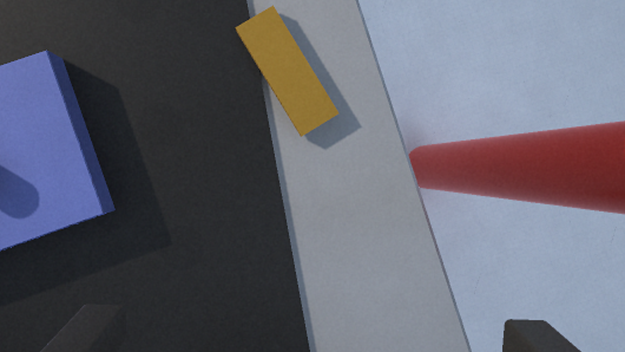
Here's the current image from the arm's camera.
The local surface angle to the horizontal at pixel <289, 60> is 0 degrees.
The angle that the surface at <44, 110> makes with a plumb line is 90 degrees.
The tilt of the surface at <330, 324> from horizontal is 0 degrees.
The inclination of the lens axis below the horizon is 83 degrees.
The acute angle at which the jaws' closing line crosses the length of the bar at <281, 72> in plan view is 57 degrees.
